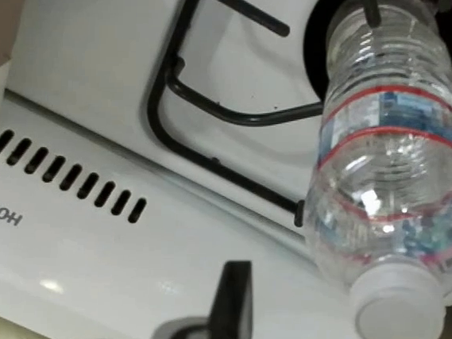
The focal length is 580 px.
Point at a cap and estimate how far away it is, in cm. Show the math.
Position in the image: (395, 292)
Endpoints: (355, 315), (442, 299)
Size in pixels = sqrt((442 - 355)**2 + (315 - 299)**2) = 88 px
True size ~ 2.6 cm
Depth = focal length * true size / size in pixels = 580 * 2.6 / 88 = 17.1 cm
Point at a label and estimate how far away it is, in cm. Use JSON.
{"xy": [388, 108], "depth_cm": 21.5}
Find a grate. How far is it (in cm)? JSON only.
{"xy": [113, 197], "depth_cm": 35.3}
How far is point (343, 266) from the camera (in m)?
0.192
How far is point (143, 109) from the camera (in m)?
0.358
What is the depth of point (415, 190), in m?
0.193
